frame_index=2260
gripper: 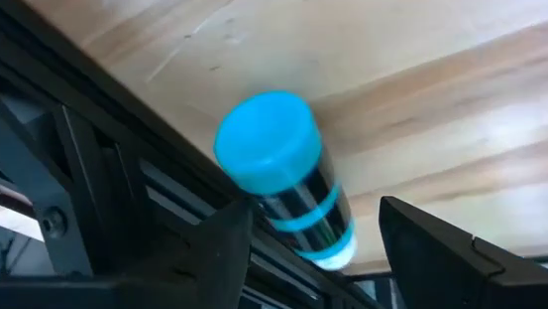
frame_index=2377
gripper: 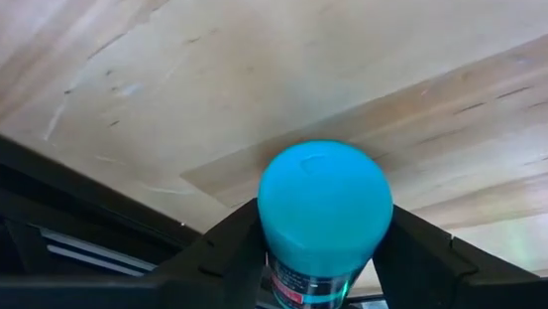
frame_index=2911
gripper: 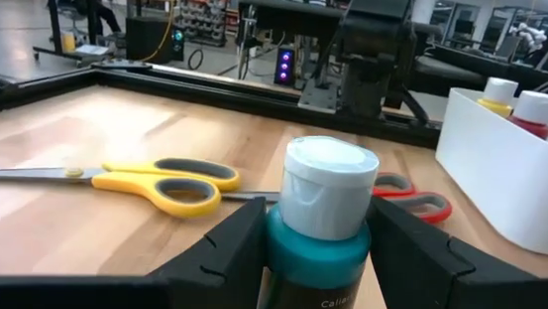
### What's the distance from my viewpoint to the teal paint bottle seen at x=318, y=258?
Roughly 3.3 inches from the viewpoint.

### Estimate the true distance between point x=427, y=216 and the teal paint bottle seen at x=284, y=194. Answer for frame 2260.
Straight line: 1.6 inches.

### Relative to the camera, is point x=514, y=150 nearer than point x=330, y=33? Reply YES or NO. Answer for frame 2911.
YES

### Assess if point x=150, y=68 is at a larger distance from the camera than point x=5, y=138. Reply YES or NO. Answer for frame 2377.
NO

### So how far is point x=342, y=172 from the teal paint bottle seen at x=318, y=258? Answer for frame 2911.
Around 1.0 inches, point to point.

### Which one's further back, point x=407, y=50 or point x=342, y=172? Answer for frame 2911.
Looks like point x=407, y=50.

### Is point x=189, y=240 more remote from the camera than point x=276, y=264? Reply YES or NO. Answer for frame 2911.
YES

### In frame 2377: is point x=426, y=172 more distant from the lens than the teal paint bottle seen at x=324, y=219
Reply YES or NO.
YES

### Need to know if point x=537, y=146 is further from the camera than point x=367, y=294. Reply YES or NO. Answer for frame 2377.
NO

